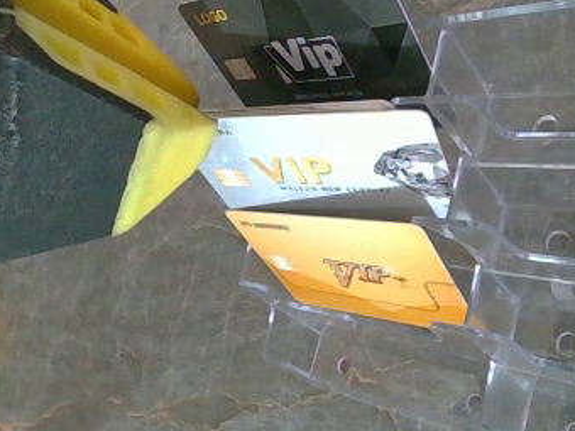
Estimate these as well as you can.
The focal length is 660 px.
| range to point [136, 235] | 42 cm |
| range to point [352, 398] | 26 cm |
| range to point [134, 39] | 20 cm |
